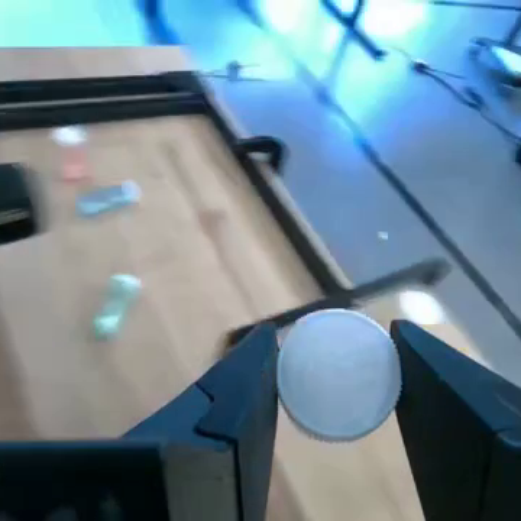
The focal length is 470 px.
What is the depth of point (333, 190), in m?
2.056
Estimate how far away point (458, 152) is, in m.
2.564
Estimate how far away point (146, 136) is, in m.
0.639
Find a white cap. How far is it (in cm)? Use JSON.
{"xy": [339, 381], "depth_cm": 9.5}
